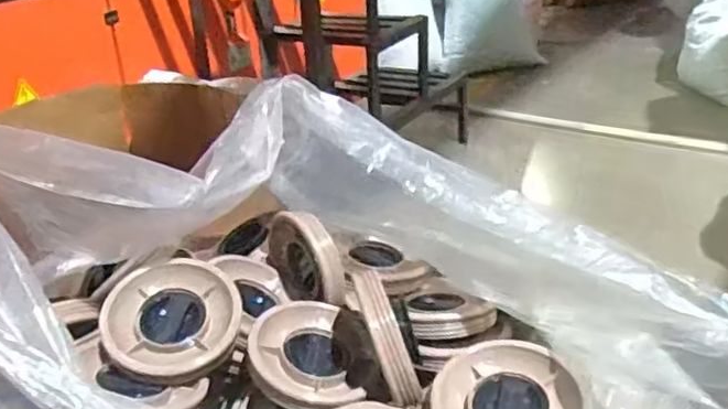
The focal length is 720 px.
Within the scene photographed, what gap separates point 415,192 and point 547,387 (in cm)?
20.2

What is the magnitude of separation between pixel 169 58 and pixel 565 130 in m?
1.388

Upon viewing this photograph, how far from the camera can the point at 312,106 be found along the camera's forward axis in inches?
29.91

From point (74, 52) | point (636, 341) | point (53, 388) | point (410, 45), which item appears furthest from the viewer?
point (410, 45)

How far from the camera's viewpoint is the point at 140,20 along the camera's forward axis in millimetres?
1725

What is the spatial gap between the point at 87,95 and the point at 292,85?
958 millimetres

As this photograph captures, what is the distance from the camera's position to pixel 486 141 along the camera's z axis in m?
2.653

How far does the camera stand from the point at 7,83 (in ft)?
5.035

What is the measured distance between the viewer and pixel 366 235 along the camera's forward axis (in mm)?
844

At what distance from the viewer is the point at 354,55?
8.355 ft

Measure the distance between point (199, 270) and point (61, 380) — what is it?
200mm

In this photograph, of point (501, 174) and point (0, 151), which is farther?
point (501, 174)

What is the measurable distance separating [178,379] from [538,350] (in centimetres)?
31.2

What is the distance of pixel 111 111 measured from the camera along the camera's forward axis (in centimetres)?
161.0

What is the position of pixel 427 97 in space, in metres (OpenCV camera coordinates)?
(0.210, -0.361, 2.420)

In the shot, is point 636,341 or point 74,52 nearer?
point 636,341

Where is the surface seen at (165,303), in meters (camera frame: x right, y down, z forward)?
(-0.186, 0.092, 0.675)

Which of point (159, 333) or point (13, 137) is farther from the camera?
point (159, 333)

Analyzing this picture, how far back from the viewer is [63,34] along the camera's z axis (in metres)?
1.575

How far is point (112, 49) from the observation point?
1681 mm

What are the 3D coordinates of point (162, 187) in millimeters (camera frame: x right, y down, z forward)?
(-188, -16, 662)

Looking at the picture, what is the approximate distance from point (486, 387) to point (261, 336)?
0.669 ft

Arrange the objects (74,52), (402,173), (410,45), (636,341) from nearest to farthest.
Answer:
(636,341)
(402,173)
(74,52)
(410,45)
